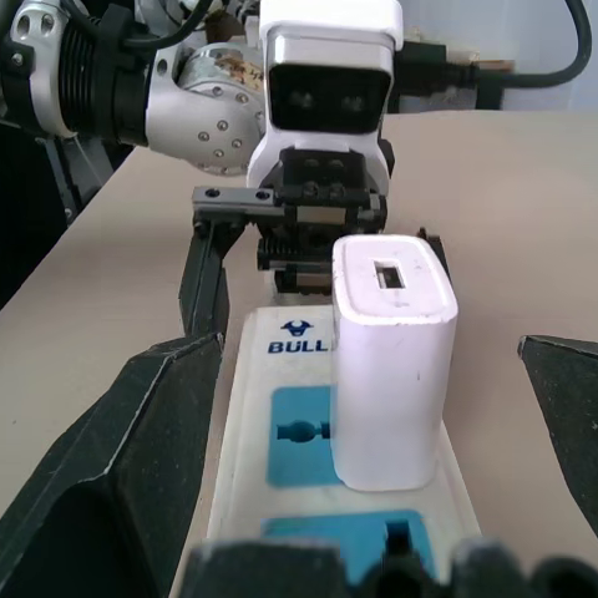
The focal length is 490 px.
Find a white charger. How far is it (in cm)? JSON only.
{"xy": [396, 310], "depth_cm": 10.4}
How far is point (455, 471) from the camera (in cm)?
12.8
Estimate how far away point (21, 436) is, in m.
0.181
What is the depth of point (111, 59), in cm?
22.7
